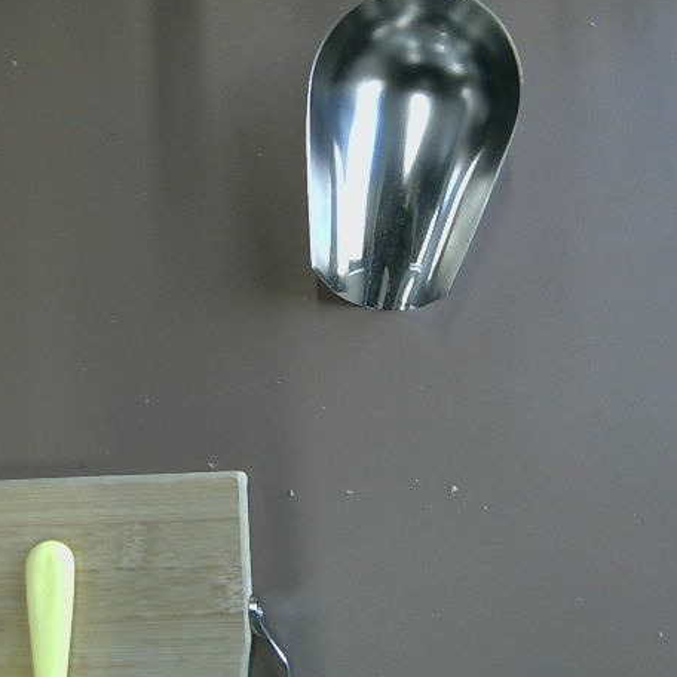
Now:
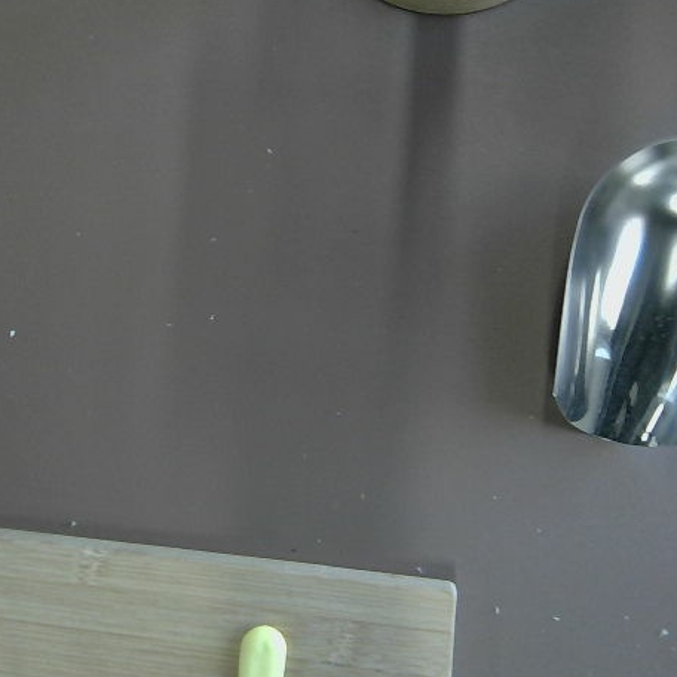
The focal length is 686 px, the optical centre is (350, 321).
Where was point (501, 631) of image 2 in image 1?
[297, 513]
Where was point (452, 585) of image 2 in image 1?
[240, 473]
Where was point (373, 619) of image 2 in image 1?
[162, 518]
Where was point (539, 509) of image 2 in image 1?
[322, 388]
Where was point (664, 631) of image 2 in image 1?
[454, 488]
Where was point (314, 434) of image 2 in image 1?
[89, 345]
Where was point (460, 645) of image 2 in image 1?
[259, 533]
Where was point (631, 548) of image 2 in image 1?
[414, 413]
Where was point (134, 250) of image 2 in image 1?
out of view
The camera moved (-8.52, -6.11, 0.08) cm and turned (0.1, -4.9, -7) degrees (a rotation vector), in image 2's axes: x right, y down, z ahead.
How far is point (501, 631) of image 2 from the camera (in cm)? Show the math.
Match in image 1: (297, 513)
Lens distortion: small
Without the rotation = (297, 513) rotated by (-0.1, 4.9, 7) degrees = (333, 509)
Shift in x = 333 - 501 = -168 px
Pixels from centre = 333 - 350 = -17 px
Depth = (focal length × move right - pixels from centre × move ahead) / shift = (686 × (-8.52) - (-17) × 0.08) / (-168) = (-5844.72 - (-1.36)) / (-168) = -5843.36 / (-168) = 34.8 cm
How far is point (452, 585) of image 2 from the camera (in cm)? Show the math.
Match in image 1: (240, 473)
Lens distortion: small
Without the rotation = (240, 473) rotated by (-0.1, 4.9, 7) degrees = (282, 462)
Shift in x = 282 - 452 = -170 px
Pixels from centre = 282 - 350 = -68 px
Depth = (focal length × move right - pixels from centre × move ahead) / shift = (686 × (-8.52) - (-68) × 0.08) / (-170) = (-5844.72 - (-5.44)) / (-170) = -5839.28 / (-170) = 34.3 cm
